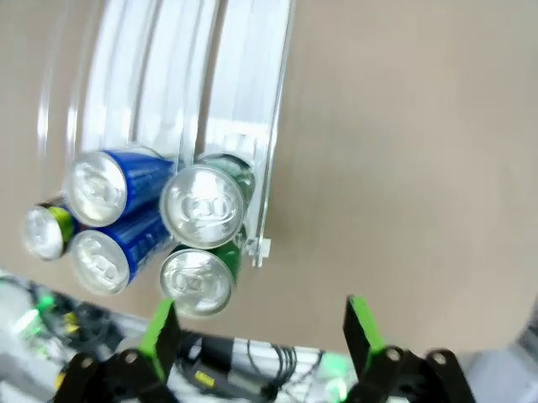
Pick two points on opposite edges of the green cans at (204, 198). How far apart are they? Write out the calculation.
True size ≈ 5.0 cm
Opposite edges: (166, 185), (246, 213)
Apparent size = √((246 - 166)² + (213 - 185)²) = 85 px
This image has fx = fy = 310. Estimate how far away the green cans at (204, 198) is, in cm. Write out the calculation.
Distance = focal length × true size / apparent size = 310 × 5.0 / 85 = 18.2 cm
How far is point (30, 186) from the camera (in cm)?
32.7
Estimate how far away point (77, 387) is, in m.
0.07
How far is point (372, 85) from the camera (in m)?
0.29
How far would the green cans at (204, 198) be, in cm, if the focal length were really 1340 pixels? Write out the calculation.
Distance = focal length × true size / apparent size = 1340 × 5.0 / 85 = 78.8 cm
